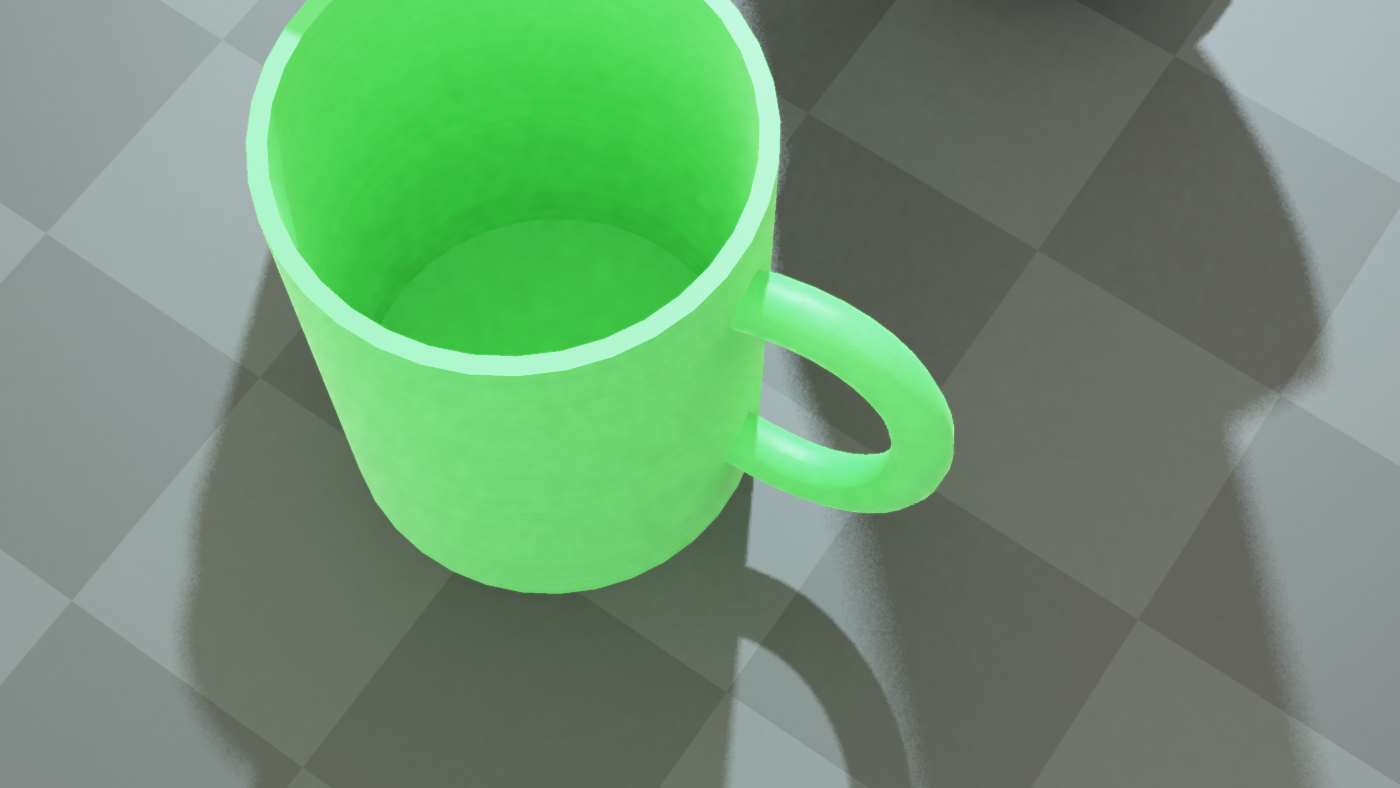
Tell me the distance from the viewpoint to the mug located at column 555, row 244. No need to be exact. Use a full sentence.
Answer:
The distance from the camera to the mug located at column 555, row 244 comes out to 41 cm.
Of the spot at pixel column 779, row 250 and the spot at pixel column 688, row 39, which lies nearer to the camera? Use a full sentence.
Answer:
Of the spot at pixel column 779, row 250 and the spot at pixel column 688, row 39, the lower depth value goes to the spot at pixel column 688, row 39.
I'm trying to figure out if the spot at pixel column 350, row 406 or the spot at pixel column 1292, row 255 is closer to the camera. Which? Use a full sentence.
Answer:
Comparing how far the spot at pixel column 350, row 406 and the spot at pixel column 1292, row 255 are from the camera, the nearer is the spot at pixel column 350, row 406.
